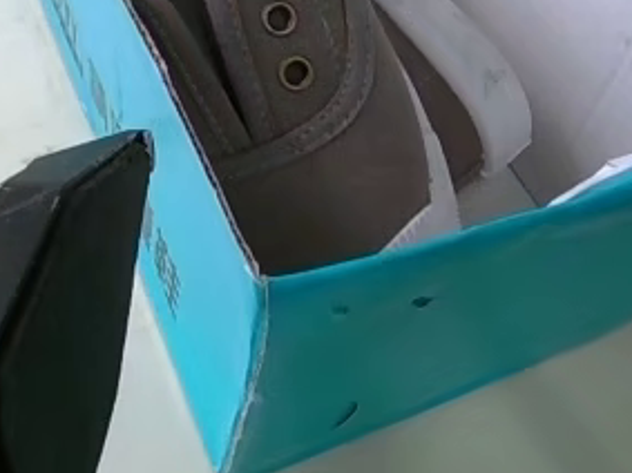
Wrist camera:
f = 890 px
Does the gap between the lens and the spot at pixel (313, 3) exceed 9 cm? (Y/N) Y.
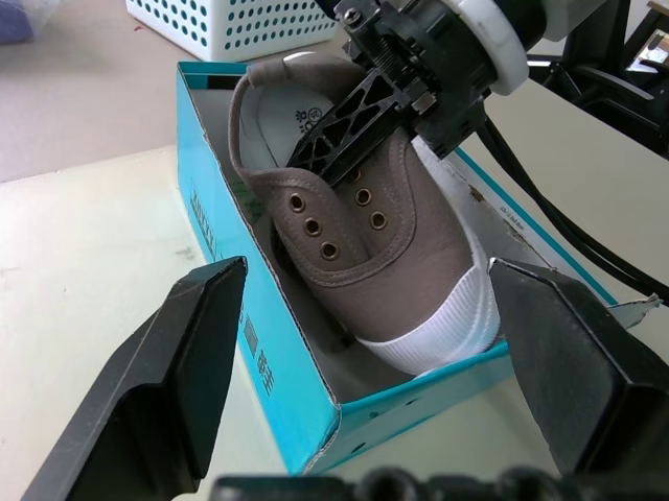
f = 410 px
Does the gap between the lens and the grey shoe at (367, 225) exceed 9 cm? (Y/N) Y.
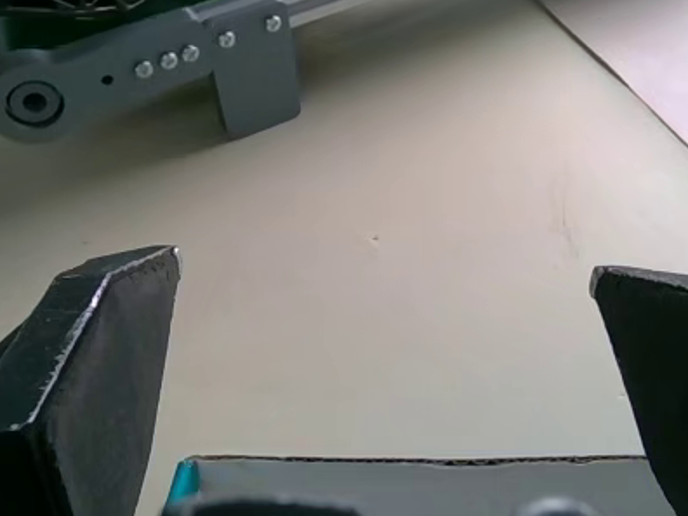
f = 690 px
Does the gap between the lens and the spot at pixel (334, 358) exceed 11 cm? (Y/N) Y.
